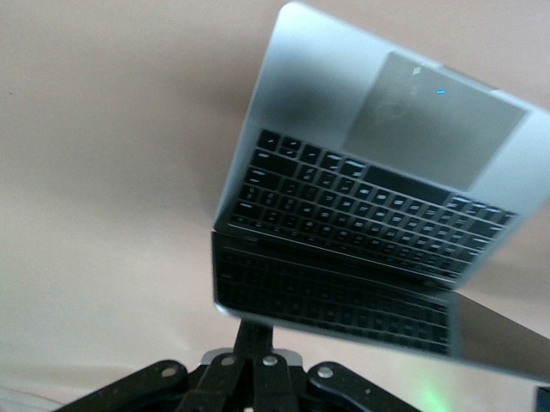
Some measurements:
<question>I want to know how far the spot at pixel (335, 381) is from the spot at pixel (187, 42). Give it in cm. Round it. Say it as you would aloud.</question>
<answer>twenty-three centimetres</answer>
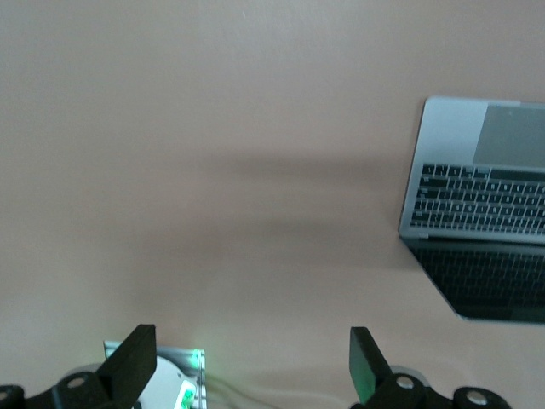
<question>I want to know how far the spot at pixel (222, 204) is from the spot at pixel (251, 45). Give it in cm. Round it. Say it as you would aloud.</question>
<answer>twenty-three centimetres</answer>
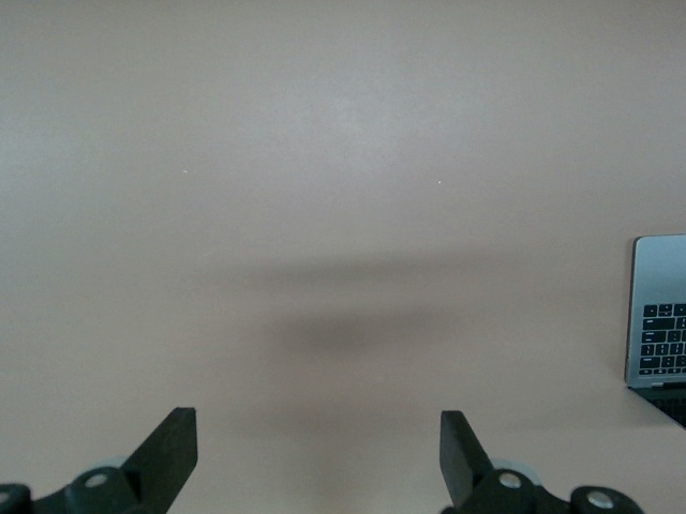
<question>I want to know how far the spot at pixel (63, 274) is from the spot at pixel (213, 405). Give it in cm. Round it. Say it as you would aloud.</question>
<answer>twenty-seven centimetres</answer>
